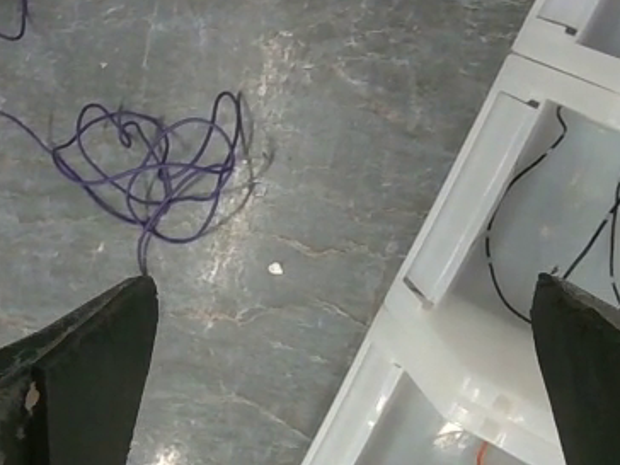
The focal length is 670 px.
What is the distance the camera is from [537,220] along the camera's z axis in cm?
29.6

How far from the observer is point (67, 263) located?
0.373 meters

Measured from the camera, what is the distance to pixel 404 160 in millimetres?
312

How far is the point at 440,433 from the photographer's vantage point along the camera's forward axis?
328mm

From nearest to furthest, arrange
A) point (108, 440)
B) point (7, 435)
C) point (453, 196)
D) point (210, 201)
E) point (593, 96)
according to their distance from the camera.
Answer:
point (7, 435) < point (108, 440) < point (593, 96) < point (453, 196) < point (210, 201)

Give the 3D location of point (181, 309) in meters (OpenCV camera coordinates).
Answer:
(-0.068, 0.040, 0.360)

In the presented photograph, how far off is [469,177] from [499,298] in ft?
0.238

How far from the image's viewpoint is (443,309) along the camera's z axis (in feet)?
0.928

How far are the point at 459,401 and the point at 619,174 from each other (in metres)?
0.124

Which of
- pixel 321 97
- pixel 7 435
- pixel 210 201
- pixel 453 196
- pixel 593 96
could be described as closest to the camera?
pixel 7 435

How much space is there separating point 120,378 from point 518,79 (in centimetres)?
19.0

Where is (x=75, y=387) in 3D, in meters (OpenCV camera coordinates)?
(-0.037, 0.024, 0.108)

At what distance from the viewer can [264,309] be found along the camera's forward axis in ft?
1.137

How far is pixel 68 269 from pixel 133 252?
0.137 ft

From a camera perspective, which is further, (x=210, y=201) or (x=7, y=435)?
(x=210, y=201)

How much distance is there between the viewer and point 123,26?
336mm

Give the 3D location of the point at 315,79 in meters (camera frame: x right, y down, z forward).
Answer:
(0.003, -0.073, 0.315)

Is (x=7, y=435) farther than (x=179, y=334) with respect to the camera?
No

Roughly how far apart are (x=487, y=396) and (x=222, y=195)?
0.167 meters

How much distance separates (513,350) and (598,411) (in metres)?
0.173

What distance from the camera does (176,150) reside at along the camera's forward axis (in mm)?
342

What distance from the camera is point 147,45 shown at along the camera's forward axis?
0.335 meters
